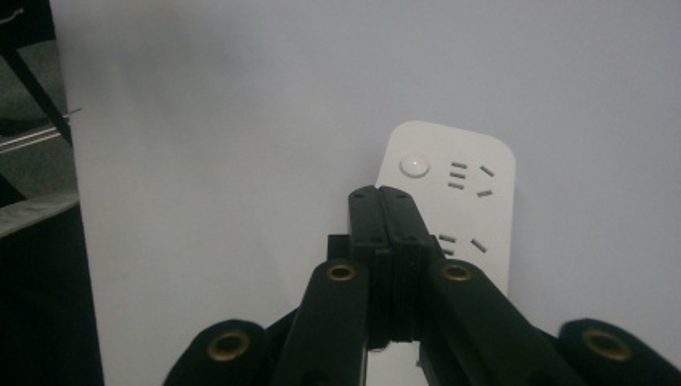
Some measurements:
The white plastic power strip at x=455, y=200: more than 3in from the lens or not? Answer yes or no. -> yes
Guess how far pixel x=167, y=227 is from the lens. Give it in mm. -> 197mm
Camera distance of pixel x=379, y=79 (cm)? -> 25.5cm
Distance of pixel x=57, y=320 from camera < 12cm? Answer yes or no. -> no
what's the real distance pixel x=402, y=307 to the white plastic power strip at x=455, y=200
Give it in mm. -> 106mm
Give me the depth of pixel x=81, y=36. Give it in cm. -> 27.9cm
